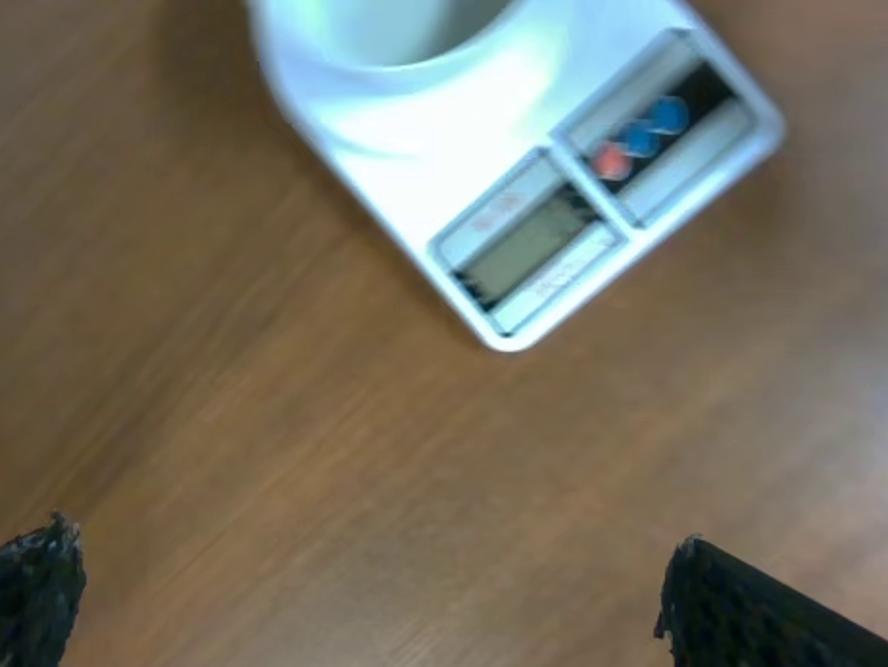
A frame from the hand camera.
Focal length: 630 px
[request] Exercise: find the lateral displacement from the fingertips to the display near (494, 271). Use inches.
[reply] Right: 2.0 inches
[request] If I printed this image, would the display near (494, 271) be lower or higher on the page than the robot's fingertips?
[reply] Higher
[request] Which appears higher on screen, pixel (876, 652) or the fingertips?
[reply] The fingertips
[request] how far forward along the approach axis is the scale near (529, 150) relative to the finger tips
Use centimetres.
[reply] About 21.1 centimetres
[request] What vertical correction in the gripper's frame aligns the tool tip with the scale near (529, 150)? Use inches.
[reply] Up: 1.2 inches
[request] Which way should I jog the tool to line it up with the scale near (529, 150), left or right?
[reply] Right
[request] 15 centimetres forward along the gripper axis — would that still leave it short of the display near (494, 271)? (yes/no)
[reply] Yes
